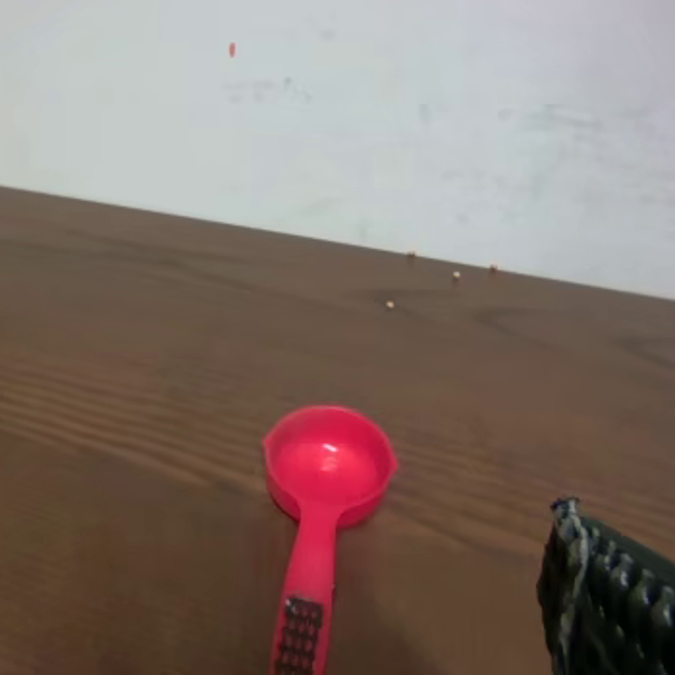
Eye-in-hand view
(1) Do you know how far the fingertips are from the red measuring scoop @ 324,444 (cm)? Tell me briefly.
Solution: 23.3 cm, roughly.
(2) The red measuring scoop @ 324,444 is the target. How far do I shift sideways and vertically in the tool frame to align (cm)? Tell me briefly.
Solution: Move 3.6 cm to the right and 12.4 cm down.
